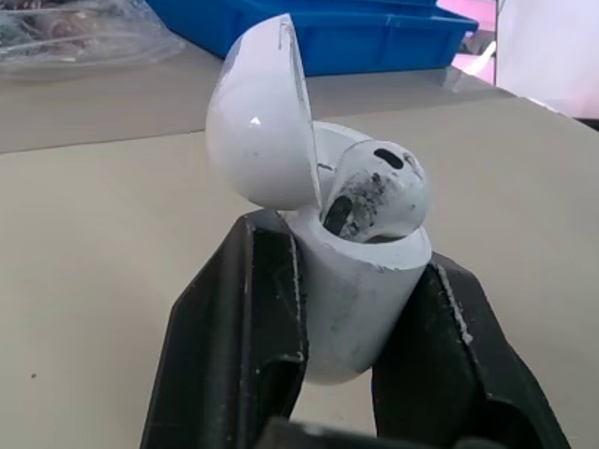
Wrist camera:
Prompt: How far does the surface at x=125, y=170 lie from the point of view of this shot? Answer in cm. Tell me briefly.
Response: Looks like 30.2 cm.

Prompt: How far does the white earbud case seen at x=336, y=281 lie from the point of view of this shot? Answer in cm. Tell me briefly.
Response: Looks like 7.2 cm.

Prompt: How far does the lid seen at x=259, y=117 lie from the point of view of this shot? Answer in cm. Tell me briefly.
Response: Looks like 6.3 cm.

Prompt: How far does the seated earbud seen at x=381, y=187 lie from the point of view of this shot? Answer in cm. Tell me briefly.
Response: Looks like 7.6 cm.

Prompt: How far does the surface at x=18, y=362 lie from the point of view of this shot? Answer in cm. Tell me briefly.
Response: Looks like 18.1 cm.

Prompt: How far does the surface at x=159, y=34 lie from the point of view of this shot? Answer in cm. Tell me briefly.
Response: Looks like 45.0 cm.

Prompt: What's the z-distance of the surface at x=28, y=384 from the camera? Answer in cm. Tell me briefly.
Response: Somewhere near 17.5 cm.

